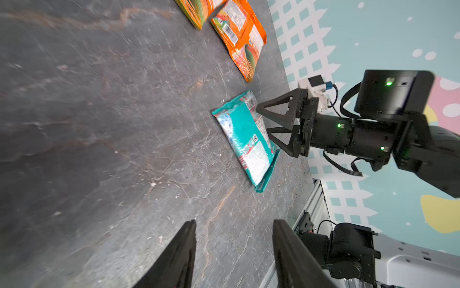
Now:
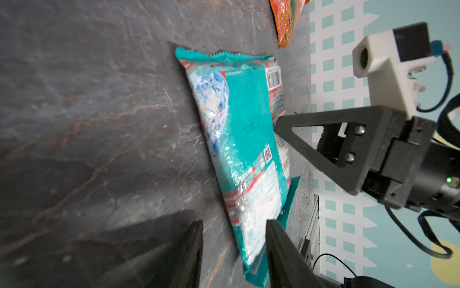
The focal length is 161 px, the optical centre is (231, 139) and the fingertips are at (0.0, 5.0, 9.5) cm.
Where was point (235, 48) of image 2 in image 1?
[214, 100]
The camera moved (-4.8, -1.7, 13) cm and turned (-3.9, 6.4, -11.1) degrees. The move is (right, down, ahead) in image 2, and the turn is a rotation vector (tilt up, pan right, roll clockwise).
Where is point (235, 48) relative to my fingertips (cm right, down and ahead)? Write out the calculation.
Same point in image 1: (214, 100)
Lens distortion: small
Corrected for the turn = (214, 100) rotated by (3.9, -6.4, 11.1) degrees = (204, 83)
Shift in y = 83 - 48 = 35 px
Pixels from centre = 83 - 139 = -56 px
Depth = (focal length · move down - pixels from centre · move ahead) / shift = (161 · (-1.7) - (-56) · 13) / 35 = (-273.7 - (-728)) / 35 = 454.3 / 35 = 13.0 cm
Right of the camera ≈ 0.3 cm
Down from the camera ≈ -6.9 cm
From the fingertips = (right, down, depth) - fingertips = (0.3, -6.9, 13.0) - (0.0, 5.0, 9.5) = (0.3, -11.9, 3.5) cm
Is that point where the fingertips would close? no
